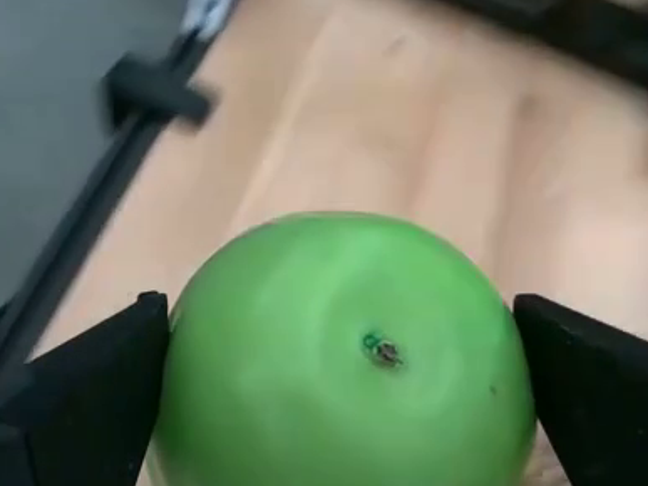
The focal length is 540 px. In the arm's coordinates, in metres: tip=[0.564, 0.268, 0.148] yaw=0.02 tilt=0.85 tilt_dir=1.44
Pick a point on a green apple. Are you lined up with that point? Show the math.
Green apple: at (342, 361)
Spot straight below the gripper: (347, 311)
Gap right in the image ≈ -0.008 m
Gap up in the image ≈ -0.016 m
Image right, in the arm's axes = (cos(yaw), sin(yaw)) = (cos(0.02), sin(0.02)) = (1.000, 0.020)
Image up, in the arm's axes = (-sin(yaw), cos(yaw)) = (-0.020, 1.000)
Move = gap right × image right + gap up × image up = -0.008 × (1.000, 0.020) + (-0.016) × (-0.020, 1.000) = (-0.008, -0.016) m
Goal = tip + move = (0.564, 0.268) + (-0.008, -0.016) = (0.556, 0.252) m
Distance to move = √((-0.008)² + (-0.016)²) = 0.018 m
Lined up (within 0.02 m)? 0.018 < 0.02, so yes
